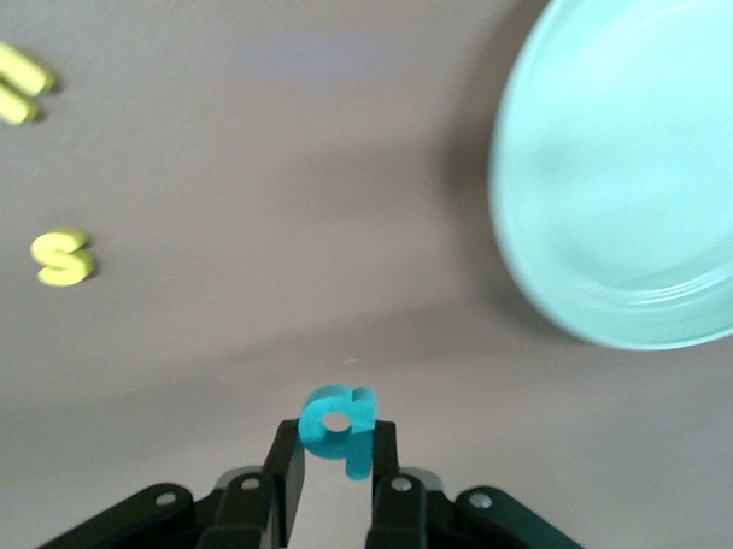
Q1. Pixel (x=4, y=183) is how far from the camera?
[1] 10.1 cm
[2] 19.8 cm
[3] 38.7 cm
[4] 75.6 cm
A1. [2] 19.8 cm

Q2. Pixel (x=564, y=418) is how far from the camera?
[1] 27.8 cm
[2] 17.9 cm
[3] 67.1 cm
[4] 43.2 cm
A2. [1] 27.8 cm

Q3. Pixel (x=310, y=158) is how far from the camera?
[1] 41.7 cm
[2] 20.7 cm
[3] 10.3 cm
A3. [2] 20.7 cm

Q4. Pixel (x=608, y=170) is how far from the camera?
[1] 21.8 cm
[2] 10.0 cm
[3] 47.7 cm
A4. [1] 21.8 cm

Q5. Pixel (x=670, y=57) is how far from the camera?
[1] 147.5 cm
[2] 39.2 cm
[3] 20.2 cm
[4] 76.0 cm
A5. [3] 20.2 cm

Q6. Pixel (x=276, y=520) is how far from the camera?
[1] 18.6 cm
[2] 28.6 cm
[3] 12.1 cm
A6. [3] 12.1 cm

